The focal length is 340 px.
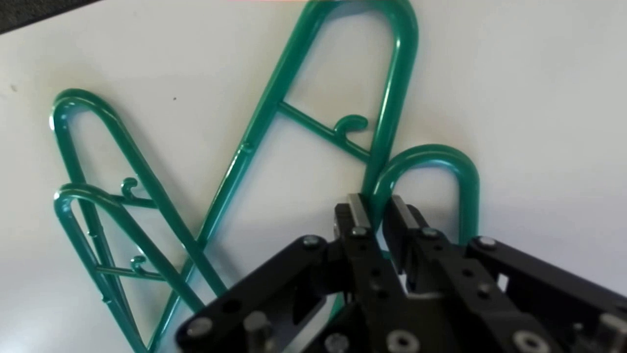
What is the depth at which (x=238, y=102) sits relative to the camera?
15.5cm

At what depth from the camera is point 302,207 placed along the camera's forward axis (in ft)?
0.58

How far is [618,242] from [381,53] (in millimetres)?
137

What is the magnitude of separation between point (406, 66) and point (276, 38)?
0.05m

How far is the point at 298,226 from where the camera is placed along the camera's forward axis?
0.18m

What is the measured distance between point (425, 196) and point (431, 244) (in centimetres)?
4.8

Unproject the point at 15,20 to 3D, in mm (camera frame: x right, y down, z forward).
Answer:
(-140, -74, 160)

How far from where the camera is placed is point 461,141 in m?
0.14

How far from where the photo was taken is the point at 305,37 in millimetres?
133

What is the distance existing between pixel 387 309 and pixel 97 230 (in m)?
0.19

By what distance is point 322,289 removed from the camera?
0.12 metres

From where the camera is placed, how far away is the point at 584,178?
141 millimetres

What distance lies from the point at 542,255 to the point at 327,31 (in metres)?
0.14

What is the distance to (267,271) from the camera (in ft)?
0.35

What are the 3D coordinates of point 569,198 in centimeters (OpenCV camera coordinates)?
(11.4, 1.0, 14.6)

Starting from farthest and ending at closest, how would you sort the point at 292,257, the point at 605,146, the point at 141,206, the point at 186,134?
the point at 141,206 > the point at 186,134 > the point at 605,146 > the point at 292,257

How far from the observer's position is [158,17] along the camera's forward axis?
144 millimetres

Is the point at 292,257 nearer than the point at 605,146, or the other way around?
the point at 292,257

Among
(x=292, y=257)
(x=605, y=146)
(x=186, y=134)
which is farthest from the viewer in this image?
(x=186, y=134)

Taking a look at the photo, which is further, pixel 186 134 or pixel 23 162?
pixel 23 162

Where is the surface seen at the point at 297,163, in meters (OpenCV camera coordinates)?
(-0.006, -0.006, 0.164)

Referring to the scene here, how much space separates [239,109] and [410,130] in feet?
0.26

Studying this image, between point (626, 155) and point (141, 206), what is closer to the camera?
point (626, 155)
